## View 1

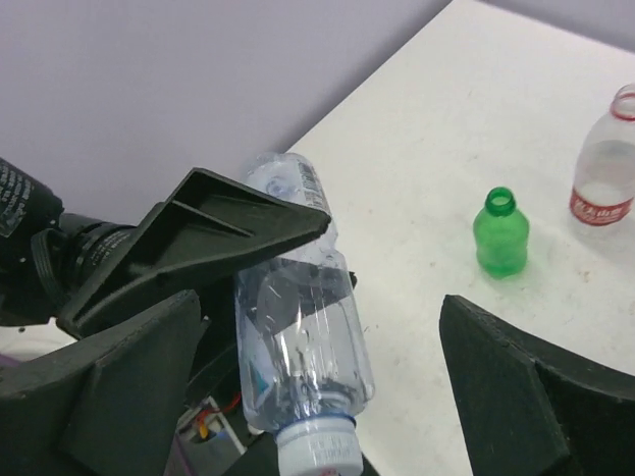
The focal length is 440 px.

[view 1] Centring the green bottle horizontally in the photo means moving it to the left.
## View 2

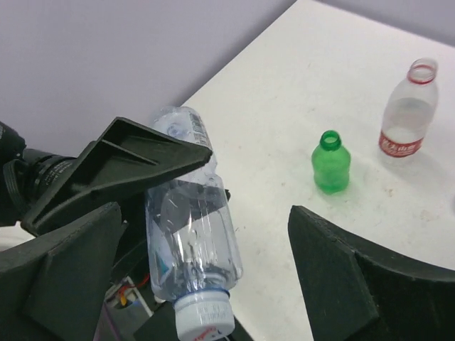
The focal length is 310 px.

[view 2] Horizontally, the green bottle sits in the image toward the right.
